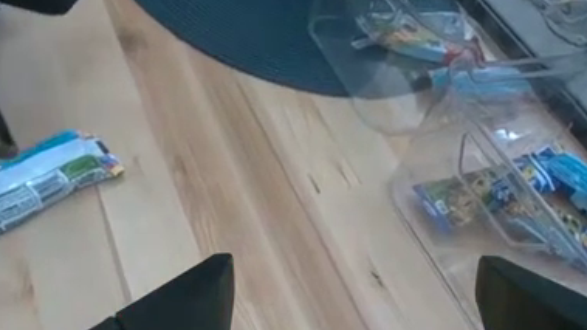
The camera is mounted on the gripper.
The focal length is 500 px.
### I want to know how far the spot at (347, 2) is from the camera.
The estimated depth of the spot at (347, 2) from the camera is 40.5 cm.

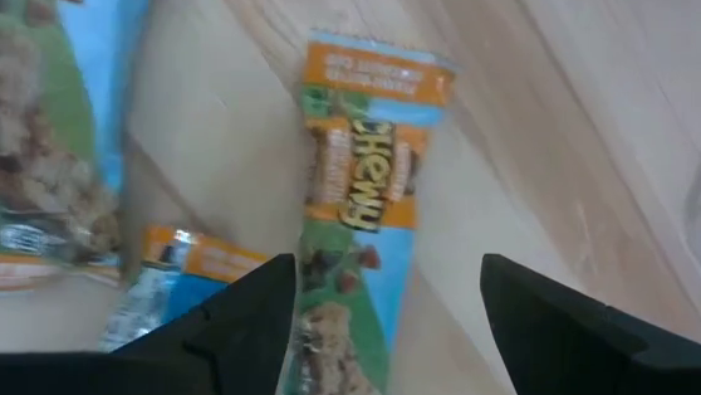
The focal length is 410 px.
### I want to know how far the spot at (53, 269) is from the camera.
The estimated depth of the spot at (53, 269) from the camera is 11.2 cm.

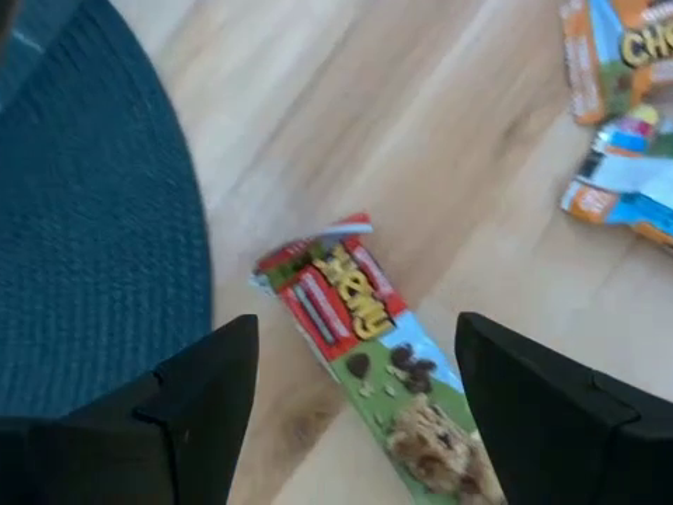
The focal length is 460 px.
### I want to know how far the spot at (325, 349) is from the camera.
The estimated depth of the spot at (325, 349) from the camera is 14.0 cm.

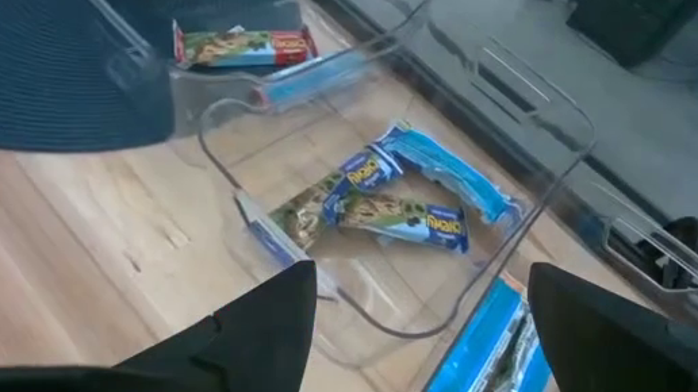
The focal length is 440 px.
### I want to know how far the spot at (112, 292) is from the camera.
The estimated depth of the spot at (112, 292) from the camera is 28.5 cm.

